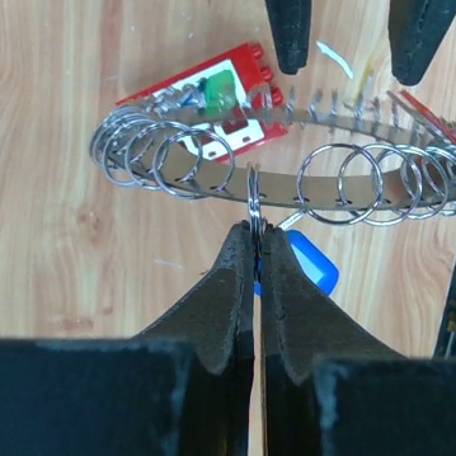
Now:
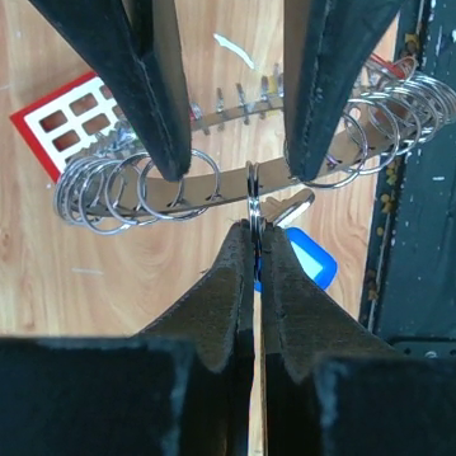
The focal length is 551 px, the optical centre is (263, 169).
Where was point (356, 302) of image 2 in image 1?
[434, 332]
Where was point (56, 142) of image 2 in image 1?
hidden
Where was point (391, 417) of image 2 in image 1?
on the gripper
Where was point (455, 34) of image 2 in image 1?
out of view
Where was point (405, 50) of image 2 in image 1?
out of view
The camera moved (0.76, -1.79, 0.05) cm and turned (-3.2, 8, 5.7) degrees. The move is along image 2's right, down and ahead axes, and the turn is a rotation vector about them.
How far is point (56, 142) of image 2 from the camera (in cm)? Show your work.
Match in image 1: hidden, so can't triangulate
Estimated depth ≈ 34.9 cm
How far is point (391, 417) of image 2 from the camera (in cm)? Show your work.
Match in image 1: it moves with the camera, so can't triangulate
Estimated depth ≈ 3.2 cm
